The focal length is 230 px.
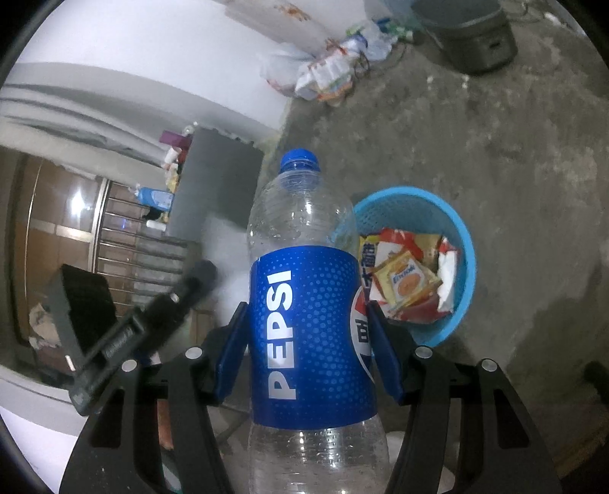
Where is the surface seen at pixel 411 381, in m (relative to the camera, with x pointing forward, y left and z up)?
(0.067, -0.034, -0.045)

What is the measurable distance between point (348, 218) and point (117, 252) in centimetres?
264.8

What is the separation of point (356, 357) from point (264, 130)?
1.296 metres

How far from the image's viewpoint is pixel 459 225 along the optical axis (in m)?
0.267

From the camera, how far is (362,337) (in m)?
0.099

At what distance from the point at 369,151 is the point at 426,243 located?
444 mm

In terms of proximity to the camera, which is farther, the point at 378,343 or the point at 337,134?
the point at 337,134

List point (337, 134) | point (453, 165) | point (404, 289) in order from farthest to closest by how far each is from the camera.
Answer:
point (337, 134) > point (453, 165) > point (404, 289)

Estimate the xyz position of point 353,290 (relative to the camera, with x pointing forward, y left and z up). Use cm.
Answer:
(10.7, -1.9, -1.8)

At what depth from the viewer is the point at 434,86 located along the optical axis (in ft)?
1.746

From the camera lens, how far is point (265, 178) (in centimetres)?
112.7

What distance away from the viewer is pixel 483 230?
16.64 inches

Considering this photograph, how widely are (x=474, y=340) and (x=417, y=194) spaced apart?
1.132 feet

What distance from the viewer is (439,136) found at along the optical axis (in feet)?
1.718

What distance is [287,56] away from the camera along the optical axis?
0.892 meters

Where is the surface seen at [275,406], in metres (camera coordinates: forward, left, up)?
(0.080, 0.016, -0.063)

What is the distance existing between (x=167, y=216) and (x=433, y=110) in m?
1.188

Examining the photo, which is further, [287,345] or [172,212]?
[172,212]

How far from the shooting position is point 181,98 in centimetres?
82.6

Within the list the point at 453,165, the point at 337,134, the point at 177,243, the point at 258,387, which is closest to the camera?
the point at 258,387

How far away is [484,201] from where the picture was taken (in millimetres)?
427

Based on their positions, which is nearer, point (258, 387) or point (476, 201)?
point (258, 387)

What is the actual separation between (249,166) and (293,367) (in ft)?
4.041
